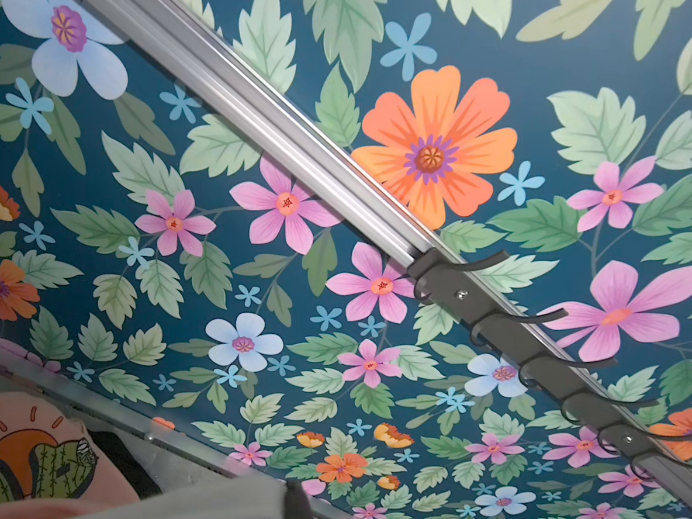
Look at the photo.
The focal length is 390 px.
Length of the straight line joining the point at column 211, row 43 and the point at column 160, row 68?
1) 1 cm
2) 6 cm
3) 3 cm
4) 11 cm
2
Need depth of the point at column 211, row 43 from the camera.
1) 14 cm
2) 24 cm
2
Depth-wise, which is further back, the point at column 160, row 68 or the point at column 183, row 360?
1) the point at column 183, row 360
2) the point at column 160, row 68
1
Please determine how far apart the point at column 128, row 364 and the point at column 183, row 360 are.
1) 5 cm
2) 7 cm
2
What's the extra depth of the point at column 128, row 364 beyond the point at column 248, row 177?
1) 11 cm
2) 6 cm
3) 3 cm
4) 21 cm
1
